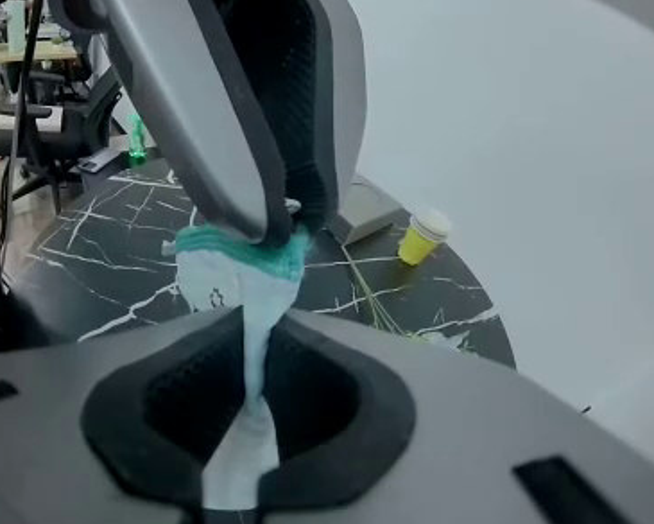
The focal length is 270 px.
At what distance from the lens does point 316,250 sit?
0.48 metres

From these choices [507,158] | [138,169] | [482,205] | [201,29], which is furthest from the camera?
[482,205]

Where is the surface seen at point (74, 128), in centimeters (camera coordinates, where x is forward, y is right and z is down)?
(80.1, -116.7, -55.6)

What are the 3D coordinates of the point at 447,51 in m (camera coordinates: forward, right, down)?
(0.460, 0.284, -0.419)

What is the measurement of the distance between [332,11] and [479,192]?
23.93 inches

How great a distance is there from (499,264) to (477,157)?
25.8cm

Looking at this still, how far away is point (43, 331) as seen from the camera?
21.1 cm

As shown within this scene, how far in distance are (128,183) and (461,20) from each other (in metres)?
0.76

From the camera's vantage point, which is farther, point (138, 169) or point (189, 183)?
point (138, 169)

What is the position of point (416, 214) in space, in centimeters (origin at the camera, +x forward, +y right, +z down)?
(50.0, 16.6, -8.1)

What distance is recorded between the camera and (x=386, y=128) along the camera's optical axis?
2.025 ft

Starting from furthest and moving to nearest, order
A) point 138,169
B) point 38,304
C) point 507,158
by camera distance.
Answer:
point 507,158, point 138,169, point 38,304

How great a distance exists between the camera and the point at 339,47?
8.7 cm

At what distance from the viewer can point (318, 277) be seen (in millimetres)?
439

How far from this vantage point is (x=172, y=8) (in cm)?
4.8

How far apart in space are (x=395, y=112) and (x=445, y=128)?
4.88 inches

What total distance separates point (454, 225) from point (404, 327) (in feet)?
1.11

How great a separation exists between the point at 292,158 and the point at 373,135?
2.071 ft

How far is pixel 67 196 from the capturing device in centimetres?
105.4

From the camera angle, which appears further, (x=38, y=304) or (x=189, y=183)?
(x=38, y=304)

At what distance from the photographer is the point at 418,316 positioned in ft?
1.51

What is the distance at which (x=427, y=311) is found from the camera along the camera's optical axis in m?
0.47

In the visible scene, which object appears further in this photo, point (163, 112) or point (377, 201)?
point (377, 201)
